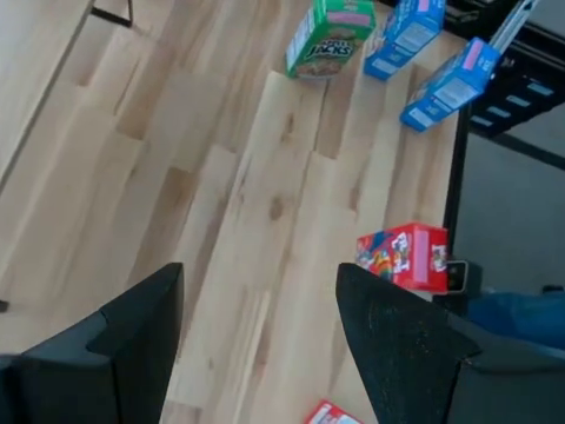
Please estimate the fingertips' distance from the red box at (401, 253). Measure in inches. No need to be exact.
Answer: 15 inches
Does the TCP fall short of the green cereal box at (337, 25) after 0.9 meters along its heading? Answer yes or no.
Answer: no
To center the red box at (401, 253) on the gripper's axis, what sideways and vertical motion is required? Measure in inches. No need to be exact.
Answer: 7 inches to the right; 5 inches down
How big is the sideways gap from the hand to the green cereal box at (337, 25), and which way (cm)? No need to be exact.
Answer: 12 centimeters to the right
